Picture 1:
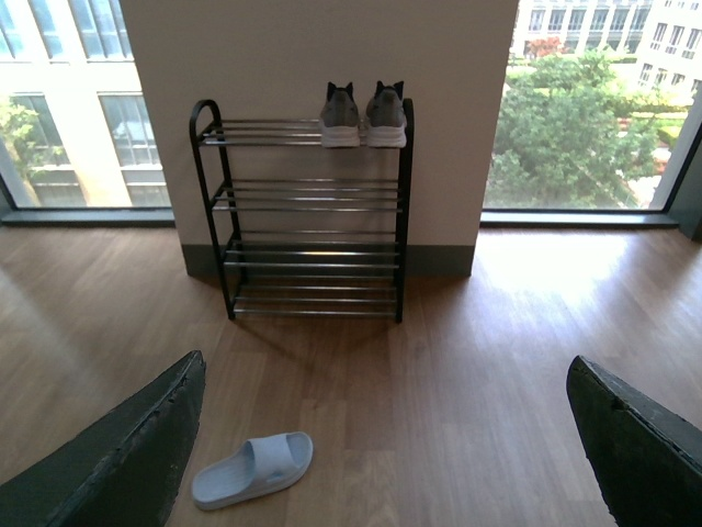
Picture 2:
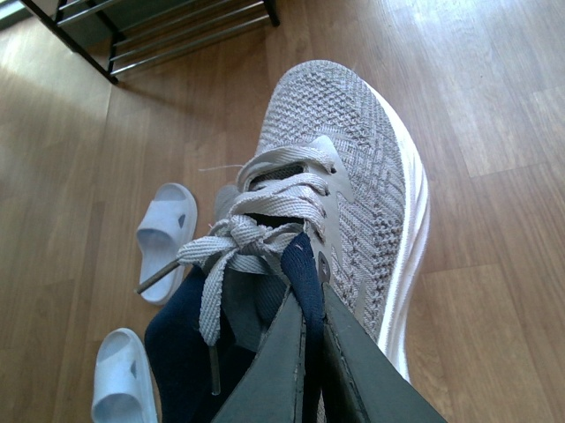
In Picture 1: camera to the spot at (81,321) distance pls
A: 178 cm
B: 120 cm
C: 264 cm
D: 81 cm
B
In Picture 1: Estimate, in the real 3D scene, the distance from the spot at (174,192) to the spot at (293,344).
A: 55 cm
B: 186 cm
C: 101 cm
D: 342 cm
A
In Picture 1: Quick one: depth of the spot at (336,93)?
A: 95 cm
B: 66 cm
A
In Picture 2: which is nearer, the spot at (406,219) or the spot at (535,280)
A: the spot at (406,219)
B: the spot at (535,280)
A
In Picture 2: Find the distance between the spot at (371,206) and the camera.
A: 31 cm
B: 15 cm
B
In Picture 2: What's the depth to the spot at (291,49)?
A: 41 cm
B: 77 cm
B
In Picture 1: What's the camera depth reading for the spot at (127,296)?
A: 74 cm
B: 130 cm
B
